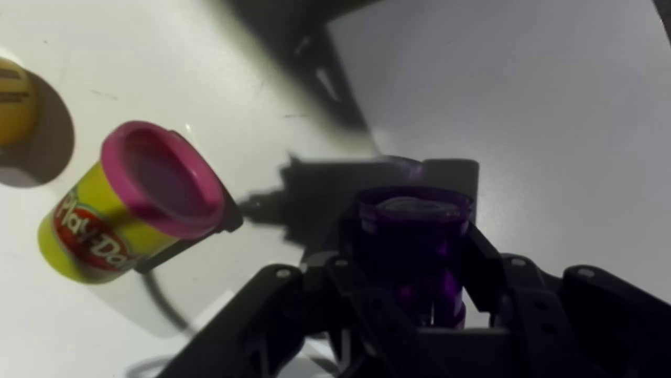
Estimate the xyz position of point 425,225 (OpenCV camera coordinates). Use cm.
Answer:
(3.1, 1.2, 13.6)

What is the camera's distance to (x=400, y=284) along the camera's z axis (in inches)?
5.53

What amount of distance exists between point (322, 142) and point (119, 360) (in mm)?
153

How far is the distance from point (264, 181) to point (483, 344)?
0.380 ft

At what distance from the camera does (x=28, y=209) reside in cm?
17.9

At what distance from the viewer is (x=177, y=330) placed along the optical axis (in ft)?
0.63

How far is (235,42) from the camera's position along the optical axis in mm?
163

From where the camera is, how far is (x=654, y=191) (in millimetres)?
177

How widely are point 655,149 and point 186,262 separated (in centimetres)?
22.1

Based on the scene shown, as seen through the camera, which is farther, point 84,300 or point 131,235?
point 84,300

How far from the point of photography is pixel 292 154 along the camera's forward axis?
0.17 m

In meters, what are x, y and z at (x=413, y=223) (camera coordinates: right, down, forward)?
(0.027, 0.011, 0.136)

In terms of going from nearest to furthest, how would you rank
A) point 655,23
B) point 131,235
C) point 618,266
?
1. point 131,235
2. point 655,23
3. point 618,266

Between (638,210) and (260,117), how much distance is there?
0.18m

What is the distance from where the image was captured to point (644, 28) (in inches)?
6.30

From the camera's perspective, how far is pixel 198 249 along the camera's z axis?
18.3 cm

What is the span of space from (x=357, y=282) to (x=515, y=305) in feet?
0.14

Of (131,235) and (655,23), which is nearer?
(131,235)

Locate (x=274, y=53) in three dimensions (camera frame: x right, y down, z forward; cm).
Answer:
(-2.7, -5.9, 16.4)

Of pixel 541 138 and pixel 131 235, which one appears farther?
pixel 541 138

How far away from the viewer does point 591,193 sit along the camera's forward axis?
0.18 m

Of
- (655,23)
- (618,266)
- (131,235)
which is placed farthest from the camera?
(618,266)

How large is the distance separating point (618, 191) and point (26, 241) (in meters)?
0.28
